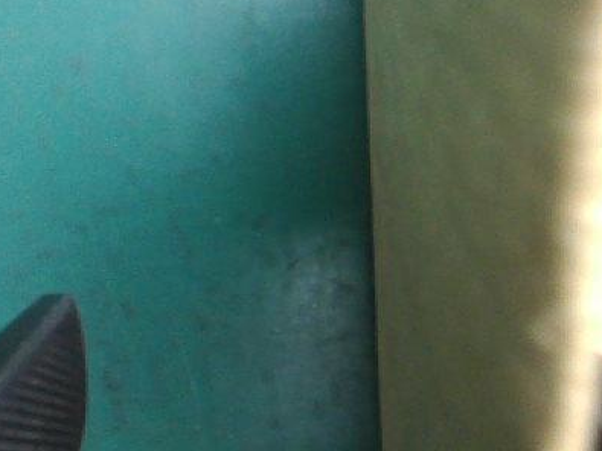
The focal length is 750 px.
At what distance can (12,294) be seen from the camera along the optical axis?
0.618ft

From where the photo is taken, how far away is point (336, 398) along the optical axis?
0.653ft

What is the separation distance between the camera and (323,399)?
0.199 meters

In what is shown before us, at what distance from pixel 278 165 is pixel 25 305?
73mm

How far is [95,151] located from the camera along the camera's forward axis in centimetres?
17.8

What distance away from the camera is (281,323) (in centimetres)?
19.3

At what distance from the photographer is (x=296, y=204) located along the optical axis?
0.183m

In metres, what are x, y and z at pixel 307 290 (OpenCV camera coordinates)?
(0.001, 0.016, 0.190)

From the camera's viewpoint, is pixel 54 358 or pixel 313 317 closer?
pixel 54 358

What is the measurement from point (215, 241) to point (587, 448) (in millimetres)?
115

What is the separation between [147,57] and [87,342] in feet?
0.242

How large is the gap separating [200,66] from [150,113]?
0.017 metres

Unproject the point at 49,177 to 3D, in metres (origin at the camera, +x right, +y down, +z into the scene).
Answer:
(-0.061, -0.012, 0.180)

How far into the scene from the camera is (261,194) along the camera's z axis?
0.182 metres

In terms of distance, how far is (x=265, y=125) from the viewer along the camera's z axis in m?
0.177

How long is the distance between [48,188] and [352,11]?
0.276ft

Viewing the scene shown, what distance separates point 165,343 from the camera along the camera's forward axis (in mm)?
194

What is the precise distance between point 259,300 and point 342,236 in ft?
0.087

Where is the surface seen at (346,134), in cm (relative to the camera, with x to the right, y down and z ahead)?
(1.1, -2.2, 17.8)

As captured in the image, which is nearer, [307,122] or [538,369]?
[538,369]

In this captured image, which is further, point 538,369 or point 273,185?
point 273,185
